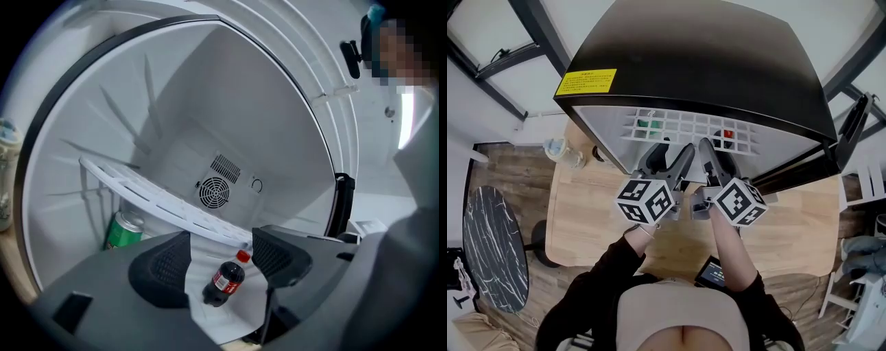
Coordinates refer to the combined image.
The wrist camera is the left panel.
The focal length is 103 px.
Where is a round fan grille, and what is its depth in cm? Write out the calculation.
Pixel: (214, 192)
Edges: (214, 177), (214, 208)
Size in the image = 208 − 177 = 31 px
Physical size ≈ 7.9 cm
Depth = focal length × physical size / size in the image = 103 × 7.9 / 31 = 26.2 cm
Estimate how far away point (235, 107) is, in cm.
15.7
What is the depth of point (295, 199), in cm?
24.1
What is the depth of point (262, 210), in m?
0.31
